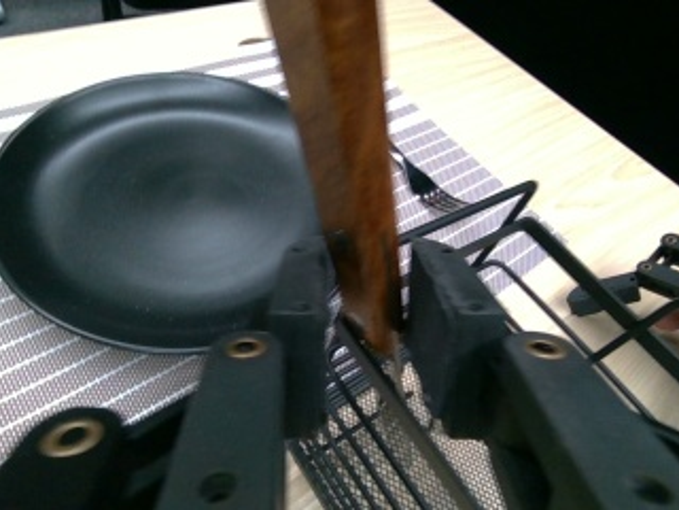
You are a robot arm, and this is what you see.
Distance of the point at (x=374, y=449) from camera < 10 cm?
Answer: No.
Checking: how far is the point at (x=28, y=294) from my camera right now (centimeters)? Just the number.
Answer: 20.5
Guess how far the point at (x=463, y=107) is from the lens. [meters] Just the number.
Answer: 0.414
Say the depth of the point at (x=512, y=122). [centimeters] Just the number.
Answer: 41.6
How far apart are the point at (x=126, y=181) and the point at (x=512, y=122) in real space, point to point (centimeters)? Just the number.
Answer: 32.6
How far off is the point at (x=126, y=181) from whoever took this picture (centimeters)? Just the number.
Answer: 27.6
